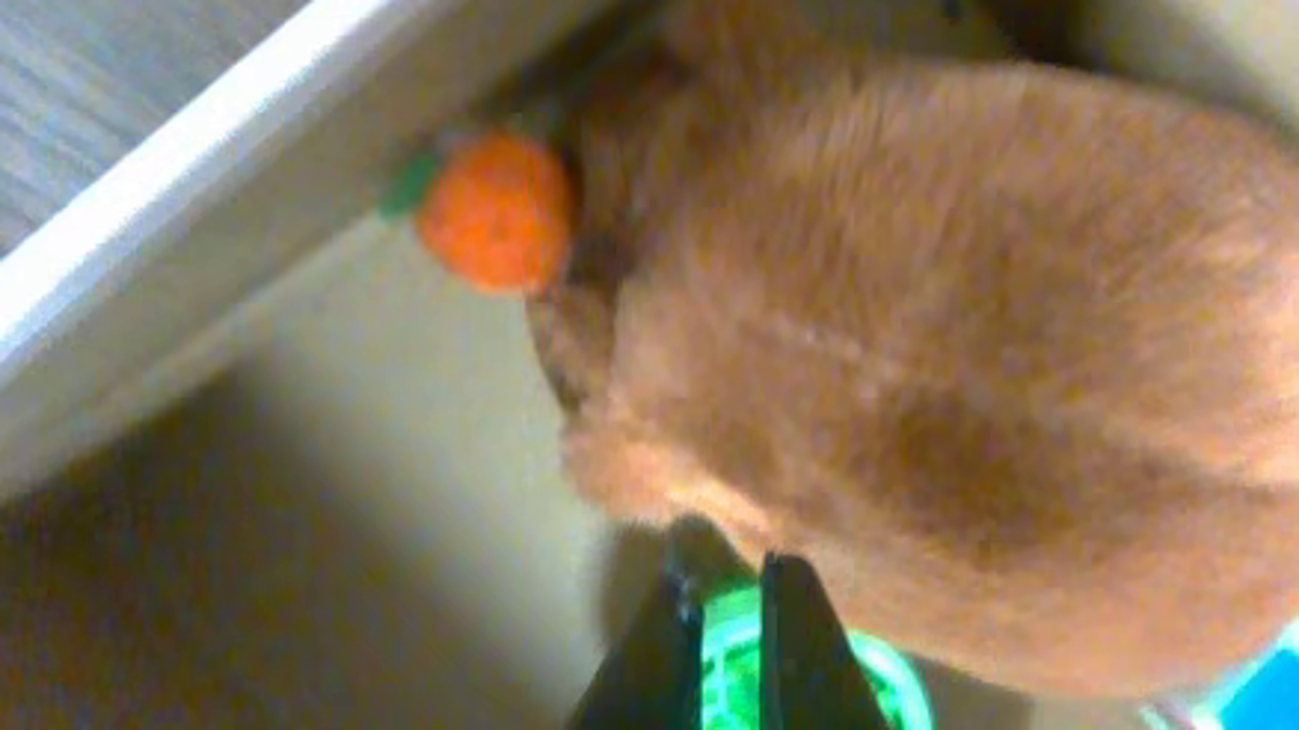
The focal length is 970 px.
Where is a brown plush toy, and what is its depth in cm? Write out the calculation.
Pixel: (971, 316)
Opposite edges: (877, 630), (1039, 65)
Span in the image = sqrt((1039 - 877)^2 + (630 - 65)^2) = 588 px
Actual span: about 7.2 cm
Distance = focal length * actual span / span in the image = 970 * 7.2 / 588 = 11.9 cm
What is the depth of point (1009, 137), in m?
0.115
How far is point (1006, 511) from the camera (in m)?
0.109
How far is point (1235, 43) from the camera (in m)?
0.131
